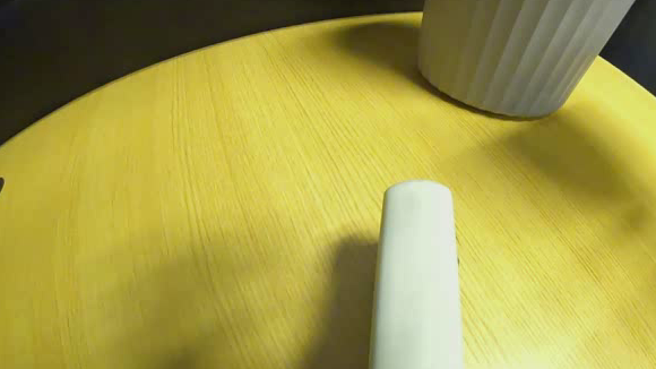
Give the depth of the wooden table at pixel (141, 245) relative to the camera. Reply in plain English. Somewhere near 9.1in.
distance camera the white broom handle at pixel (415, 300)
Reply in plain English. About 4.6in.
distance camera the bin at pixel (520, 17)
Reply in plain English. 8.8in, roughly.
